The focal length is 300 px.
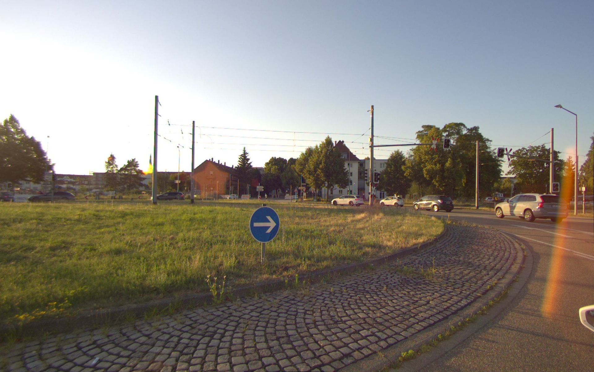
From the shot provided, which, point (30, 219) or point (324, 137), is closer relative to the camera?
point (30, 219)

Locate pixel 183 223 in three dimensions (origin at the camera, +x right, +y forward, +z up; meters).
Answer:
(-3.61, 9.53, -1.05)

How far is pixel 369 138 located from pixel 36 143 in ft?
207

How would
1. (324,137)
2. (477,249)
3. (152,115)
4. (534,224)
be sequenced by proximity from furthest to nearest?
(324,137), (152,115), (534,224), (477,249)

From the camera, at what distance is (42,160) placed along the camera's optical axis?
6067 cm

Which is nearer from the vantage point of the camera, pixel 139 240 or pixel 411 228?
pixel 139 240

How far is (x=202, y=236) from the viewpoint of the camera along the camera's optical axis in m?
7.14

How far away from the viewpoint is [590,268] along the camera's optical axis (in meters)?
6.26

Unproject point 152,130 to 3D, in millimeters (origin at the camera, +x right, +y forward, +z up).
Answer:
(-11760, 24352, 4445)

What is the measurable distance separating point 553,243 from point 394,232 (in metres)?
4.98

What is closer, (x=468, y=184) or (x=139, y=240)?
(x=139, y=240)

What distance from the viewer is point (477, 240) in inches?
356

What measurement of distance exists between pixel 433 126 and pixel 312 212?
1466 inches

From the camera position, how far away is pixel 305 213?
15.4 meters

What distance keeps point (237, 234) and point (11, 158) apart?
6625cm

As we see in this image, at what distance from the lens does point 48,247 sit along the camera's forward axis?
19.3 feet

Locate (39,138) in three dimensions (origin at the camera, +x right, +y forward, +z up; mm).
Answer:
(-49652, 58199, 9105)

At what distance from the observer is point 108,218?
10.3 m

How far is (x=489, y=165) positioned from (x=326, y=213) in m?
55.9

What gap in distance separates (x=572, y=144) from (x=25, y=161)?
79797 millimetres

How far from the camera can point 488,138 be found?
193 feet

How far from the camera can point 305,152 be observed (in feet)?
230

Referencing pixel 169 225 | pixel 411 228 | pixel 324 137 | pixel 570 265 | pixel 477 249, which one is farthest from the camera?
pixel 324 137
